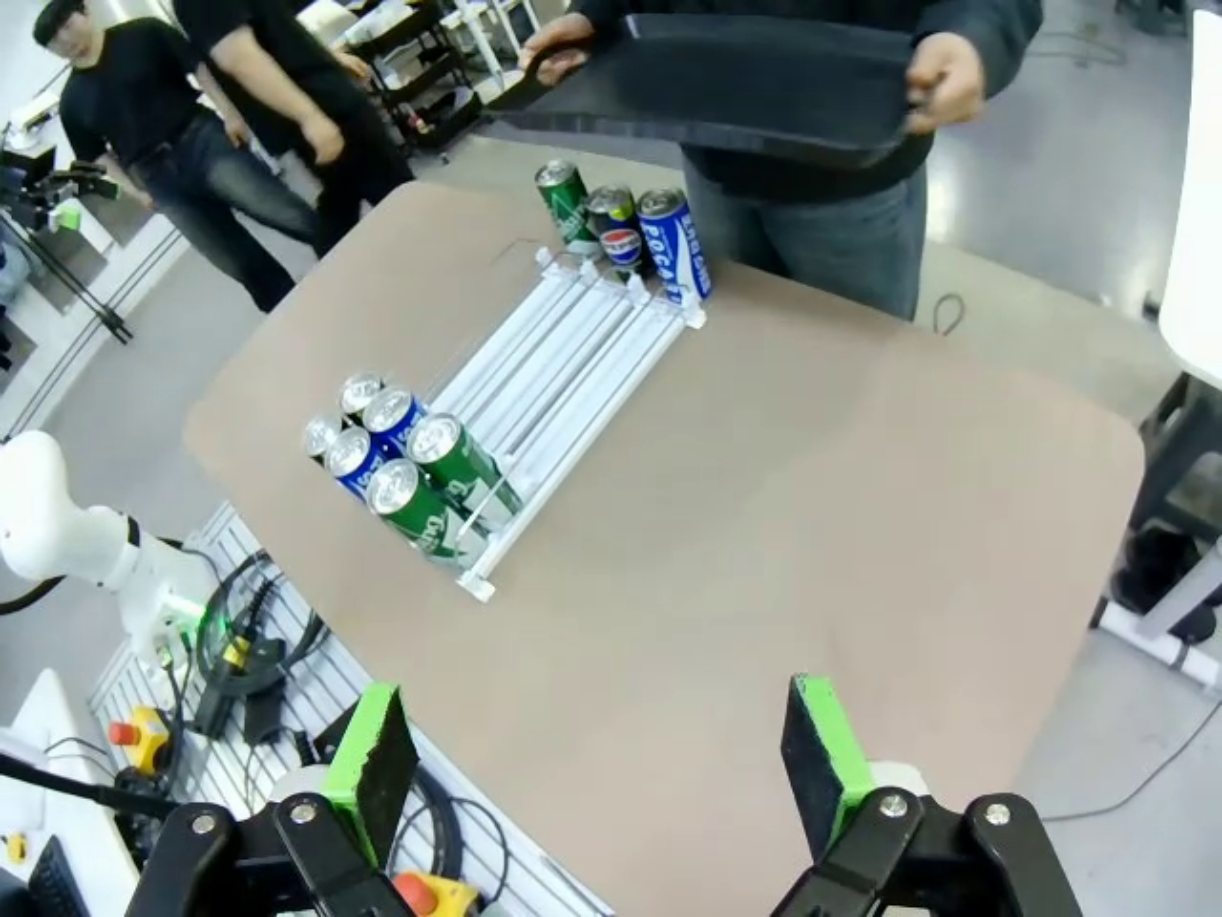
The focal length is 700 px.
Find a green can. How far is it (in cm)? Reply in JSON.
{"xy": [443, 447], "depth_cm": 56.2}
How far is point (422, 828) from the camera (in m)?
0.690
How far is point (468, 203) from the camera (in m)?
1.012
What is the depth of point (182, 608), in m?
0.889
